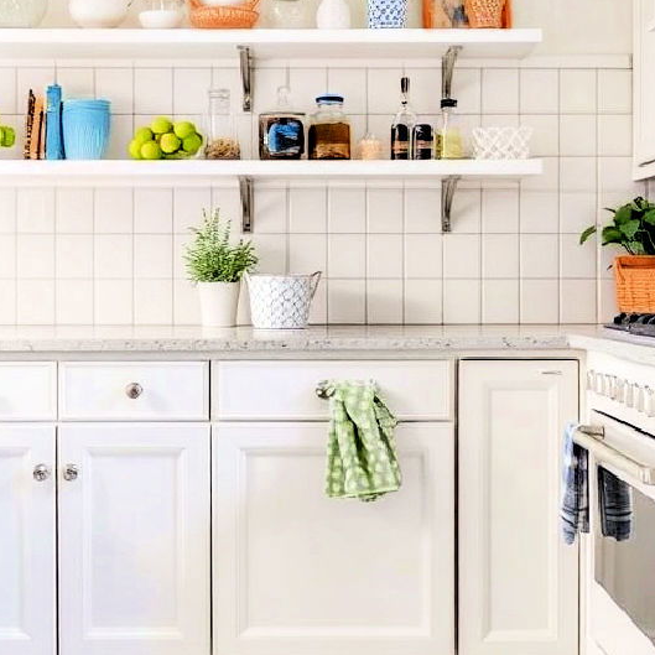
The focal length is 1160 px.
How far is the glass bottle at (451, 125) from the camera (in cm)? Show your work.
Edge pixels: (450, 98), (450, 160)
Actual span ~ 17.3 cm
Span in the image = 160 - 98 = 62 px
Depth = focal length * actual span / span in the image = 1160 * 17.3 / 62 = 323.7 cm
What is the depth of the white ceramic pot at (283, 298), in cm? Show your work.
Edge pixels: (246, 285), (318, 285)
Actual span ~ 19.2 cm
Span in the image = 318 - 246 = 72 px
Depth = focal length * actual span / span in the image = 1160 * 19.2 / 72 = 309.3 cm
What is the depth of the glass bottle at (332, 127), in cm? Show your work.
Edge pixels: (329, 94), (329, 161)
Actual span ~ 18.2 cm
Span in the image = 161 - 94 = 67 px
Depth = focal length * actual span / span in the image = 1160 * 18.2 / 67 = 315.1 cm
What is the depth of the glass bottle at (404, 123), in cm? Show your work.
Edge pixels: (405, 76), (401, 160)
Actual span ~ 23.1 cm
Span in the image = sqrt((405 - 401)**2 + (160 - 76)**2) = 84 px
Depth = focal length * actual span / span in the image = 1160 * 23.1 / 84 = 319.0 cm
